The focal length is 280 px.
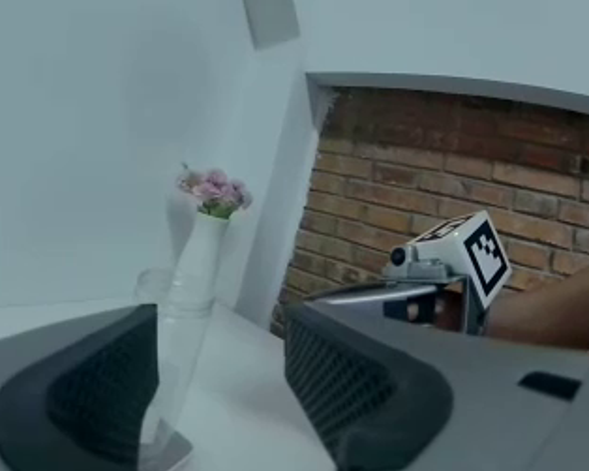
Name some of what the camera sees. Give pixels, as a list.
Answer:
- cup [175,323]

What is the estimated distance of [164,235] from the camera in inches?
24.48

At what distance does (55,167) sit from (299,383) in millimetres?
506

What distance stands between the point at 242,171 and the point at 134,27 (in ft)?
1.399

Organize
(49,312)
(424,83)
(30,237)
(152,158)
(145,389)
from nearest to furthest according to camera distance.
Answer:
(145,389) < (30,237) < (49,312) < (152,158) < (424,83)

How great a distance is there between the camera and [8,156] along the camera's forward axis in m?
0.284

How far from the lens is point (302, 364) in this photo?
0.311 feet

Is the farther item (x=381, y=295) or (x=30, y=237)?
(x=30, y=237)

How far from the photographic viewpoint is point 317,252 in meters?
0.843

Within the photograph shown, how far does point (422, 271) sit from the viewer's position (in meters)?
0.252

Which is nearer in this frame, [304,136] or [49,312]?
[49,312]

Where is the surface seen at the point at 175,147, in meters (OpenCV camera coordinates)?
(-0.263, -0.194, 0.570)

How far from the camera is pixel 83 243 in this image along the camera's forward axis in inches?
17.79

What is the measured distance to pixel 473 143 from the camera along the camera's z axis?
0.676m

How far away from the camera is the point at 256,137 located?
68.9 centimetres

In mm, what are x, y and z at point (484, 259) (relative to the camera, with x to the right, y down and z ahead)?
(163, 26, 235)

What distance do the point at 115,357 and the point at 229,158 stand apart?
70.0cm

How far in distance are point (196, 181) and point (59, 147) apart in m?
0.263
